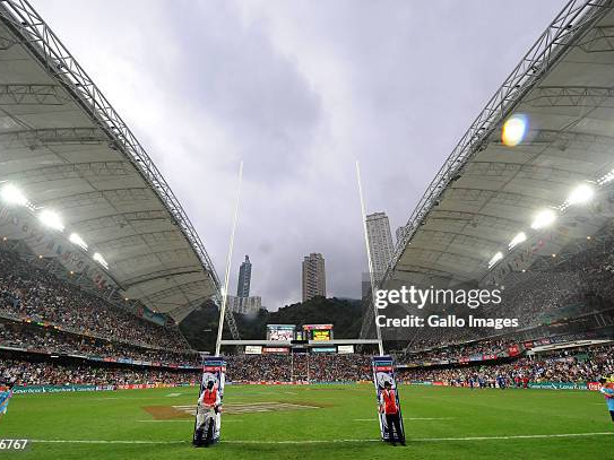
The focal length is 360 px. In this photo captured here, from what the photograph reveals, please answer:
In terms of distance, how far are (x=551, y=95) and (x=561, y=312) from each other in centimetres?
3126

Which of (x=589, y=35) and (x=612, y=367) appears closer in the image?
(x=589, y=35)

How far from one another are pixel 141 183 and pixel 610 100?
3679 cm

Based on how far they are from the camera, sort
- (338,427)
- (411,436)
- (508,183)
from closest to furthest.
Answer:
(411,436) < (338,427) < (508,183)

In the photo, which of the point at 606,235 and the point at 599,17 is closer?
the point at 599,17

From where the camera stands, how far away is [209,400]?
939cm

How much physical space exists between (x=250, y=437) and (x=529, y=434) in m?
8.36

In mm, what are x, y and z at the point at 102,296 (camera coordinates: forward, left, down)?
(56620, 32215, 10494)

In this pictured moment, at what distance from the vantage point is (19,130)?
26008mm

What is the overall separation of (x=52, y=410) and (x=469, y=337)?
59311 mm

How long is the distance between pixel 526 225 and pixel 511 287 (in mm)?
15649

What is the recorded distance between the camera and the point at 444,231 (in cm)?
4559

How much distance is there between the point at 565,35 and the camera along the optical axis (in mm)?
19350

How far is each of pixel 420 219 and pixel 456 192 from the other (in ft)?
17.5

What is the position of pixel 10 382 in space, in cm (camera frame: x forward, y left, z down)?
(1092, 904, 466)

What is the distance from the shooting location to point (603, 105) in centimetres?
2441

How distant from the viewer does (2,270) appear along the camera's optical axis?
40.6m

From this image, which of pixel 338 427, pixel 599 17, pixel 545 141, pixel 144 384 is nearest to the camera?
pixel 338 427

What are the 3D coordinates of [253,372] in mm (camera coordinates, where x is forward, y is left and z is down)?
(75345, 11075, 29558)

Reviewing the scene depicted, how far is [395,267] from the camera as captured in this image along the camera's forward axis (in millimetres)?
54755

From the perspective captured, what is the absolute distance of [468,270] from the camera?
184 feet

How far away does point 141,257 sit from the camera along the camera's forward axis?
166ft

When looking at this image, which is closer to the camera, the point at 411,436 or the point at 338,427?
the point at 411,436
